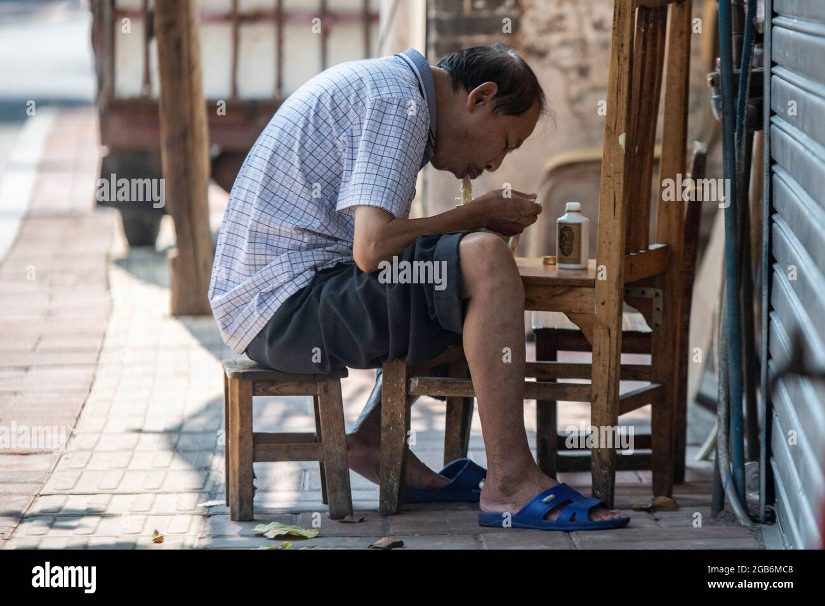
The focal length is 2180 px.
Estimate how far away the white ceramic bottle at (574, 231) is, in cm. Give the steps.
Edges: (573, 202), (572, 269)
Real span: about 19.1 cm
Span in the image = sqrt((573 - 572)^2 + (269 - 202)^2) = 67 px
Depth = focal length * real span / span in the image = 2180 * 19.1 / 67 = 621.5 cm
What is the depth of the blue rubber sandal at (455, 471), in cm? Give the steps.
Edges: (404, 490), (481, 488)
Real span: about 22.8 cm
Span in the image = sqrt((481 - 404)^2 + (490 - 488)^2) = 77 px
Depth = focal length * real span / span in the image = 2180 * 22.8 / 77 = 645.5 cm
